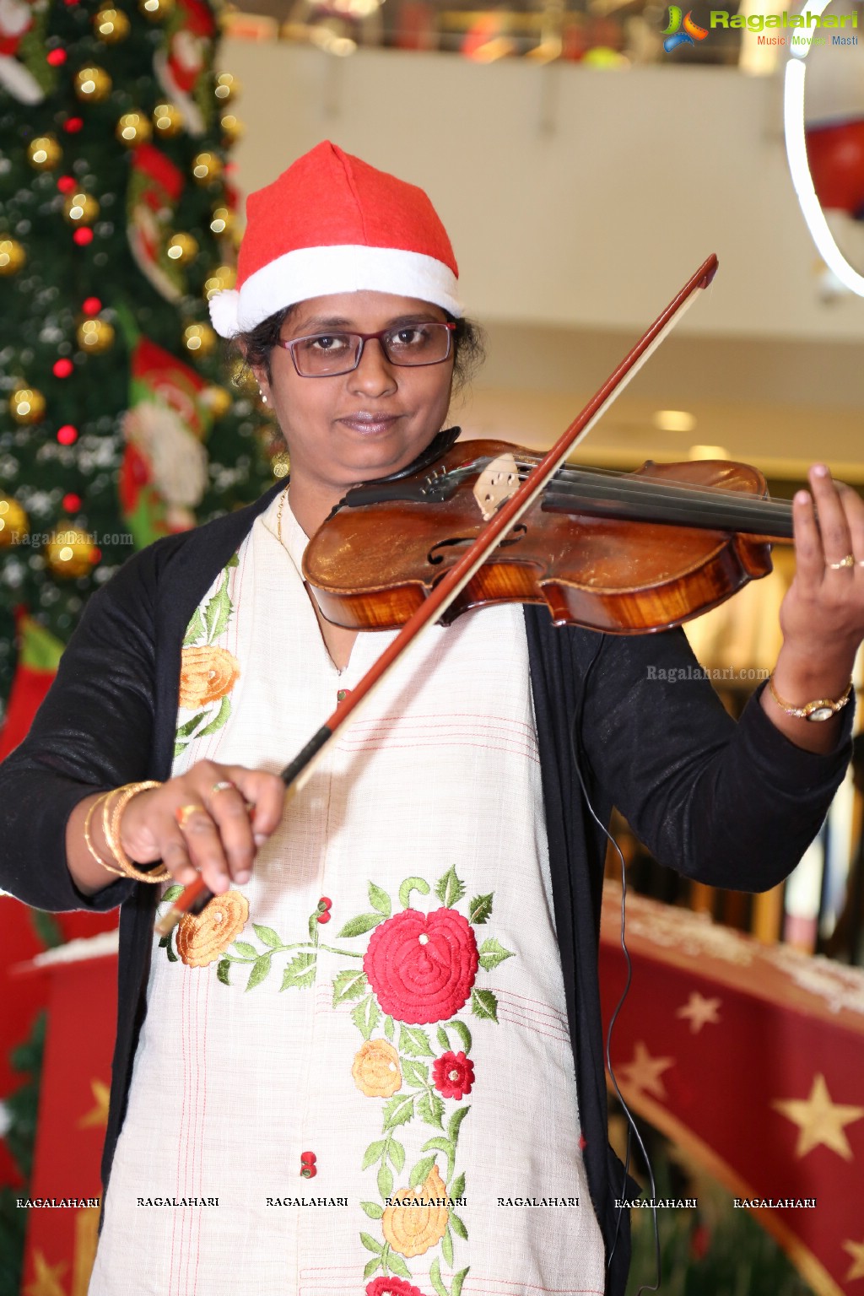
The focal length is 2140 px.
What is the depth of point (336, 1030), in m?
1.680
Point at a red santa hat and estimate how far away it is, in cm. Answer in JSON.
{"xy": [337, 241], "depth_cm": 186.0}
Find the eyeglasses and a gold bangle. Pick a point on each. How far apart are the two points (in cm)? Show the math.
Eyeglasses: pixel (353, 343), depth ≈ 183.0 cm
Gold bangle: pixel (116, 831), depth ≈ 154.6 cm
Difference across the image ≈ 42.5 cm
Depth difference = 183.0 − 154.6 = 28.4 cm
Total distance = √(difference across the image² + depth difference²) = √(42.5² + 28.4²) = 51.1 cm
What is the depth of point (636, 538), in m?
1.712
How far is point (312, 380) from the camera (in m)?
1.824
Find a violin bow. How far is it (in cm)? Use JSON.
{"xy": [467, 560], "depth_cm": 166.6}
